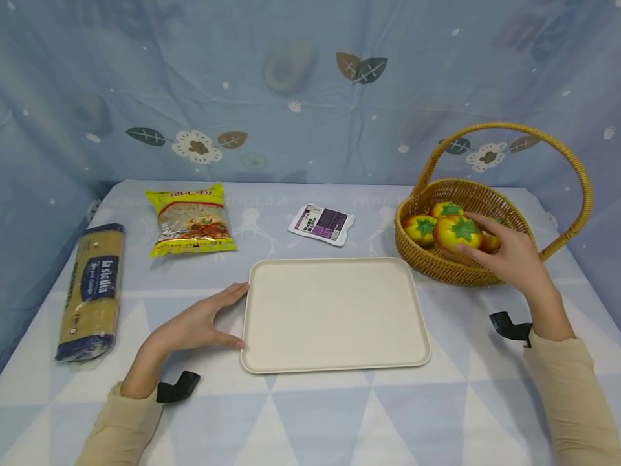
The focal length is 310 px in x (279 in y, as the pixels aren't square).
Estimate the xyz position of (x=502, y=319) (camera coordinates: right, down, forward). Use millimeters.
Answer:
(286, 143, 435)

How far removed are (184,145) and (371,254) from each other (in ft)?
1.495

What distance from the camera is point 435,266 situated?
53.6cm

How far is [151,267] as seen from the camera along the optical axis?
594 mm

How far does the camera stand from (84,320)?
493 millimetres

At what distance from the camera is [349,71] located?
0.503 m

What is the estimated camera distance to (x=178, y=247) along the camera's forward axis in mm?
572

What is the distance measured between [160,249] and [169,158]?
0.808 feet

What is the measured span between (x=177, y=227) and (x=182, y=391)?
30.2 cm

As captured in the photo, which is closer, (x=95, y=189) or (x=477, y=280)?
(x=477, y=280)

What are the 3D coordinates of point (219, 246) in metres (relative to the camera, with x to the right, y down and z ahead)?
(-0.172, 0.027, 0.593)

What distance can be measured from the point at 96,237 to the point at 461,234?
0.649m

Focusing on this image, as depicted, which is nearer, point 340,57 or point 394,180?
point 340,57

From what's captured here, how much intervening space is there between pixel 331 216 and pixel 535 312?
1.332 ft

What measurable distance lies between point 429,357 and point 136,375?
0.423m

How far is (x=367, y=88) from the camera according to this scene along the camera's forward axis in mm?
532

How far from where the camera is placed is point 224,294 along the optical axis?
1.668ft

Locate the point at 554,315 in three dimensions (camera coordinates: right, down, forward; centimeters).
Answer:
(31.3, 11.8, 37.3)

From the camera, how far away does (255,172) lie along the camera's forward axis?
709 mm

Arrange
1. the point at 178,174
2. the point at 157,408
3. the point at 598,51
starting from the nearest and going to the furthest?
the point at 157,408
the point at 598,51
the point at 178,174

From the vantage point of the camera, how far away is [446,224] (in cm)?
47.0

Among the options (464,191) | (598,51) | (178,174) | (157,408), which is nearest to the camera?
(157,408)

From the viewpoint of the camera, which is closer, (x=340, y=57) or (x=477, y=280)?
(x=340, y=57)
